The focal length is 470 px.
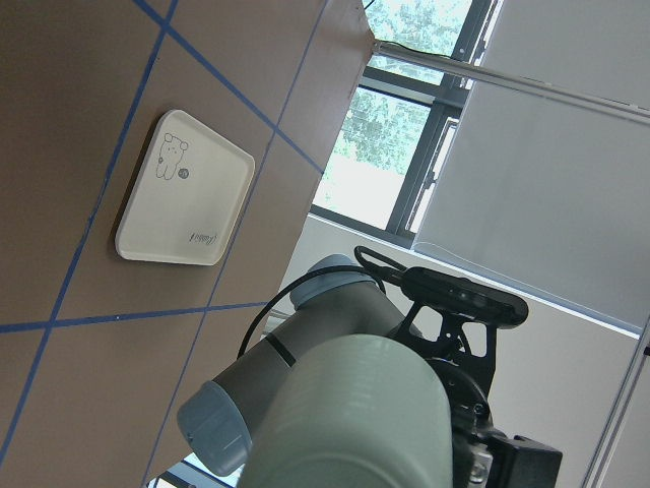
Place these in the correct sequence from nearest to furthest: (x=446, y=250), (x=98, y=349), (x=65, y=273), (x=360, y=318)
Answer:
1. (x=360, y=318)
2. (x=65, y=273)
3. (x=98, y=349)
4. (x=446, y=250)

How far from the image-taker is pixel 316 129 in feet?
3.83

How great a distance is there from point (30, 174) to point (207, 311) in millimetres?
543

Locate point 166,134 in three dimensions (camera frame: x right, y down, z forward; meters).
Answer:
(-0.221, -0.155, 0.656)

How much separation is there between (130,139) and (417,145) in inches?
86.25

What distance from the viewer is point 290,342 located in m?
0.46

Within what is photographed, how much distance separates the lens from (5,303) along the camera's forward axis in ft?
1.69

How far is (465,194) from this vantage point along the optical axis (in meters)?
2.36

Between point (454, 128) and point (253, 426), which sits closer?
point (253, 426)

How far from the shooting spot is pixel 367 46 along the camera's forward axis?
4.226ft

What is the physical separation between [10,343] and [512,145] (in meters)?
2.26

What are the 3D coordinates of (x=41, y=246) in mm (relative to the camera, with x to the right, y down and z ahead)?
(-322, 0, 533)

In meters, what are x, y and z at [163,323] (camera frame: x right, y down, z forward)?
(-0.287, 0.137, 0.834)

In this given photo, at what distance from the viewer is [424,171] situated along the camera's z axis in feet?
8.51

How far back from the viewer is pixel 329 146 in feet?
4.26

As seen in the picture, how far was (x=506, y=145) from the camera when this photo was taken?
2.31m

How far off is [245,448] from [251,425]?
22mm

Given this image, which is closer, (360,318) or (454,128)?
(360,318)

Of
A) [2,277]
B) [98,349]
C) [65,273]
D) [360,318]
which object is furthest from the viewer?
[98,349]

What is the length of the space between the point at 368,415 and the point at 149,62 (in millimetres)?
564

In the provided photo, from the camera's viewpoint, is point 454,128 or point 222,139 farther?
point 454,128

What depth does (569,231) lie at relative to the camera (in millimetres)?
2210

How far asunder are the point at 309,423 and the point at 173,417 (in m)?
0.97
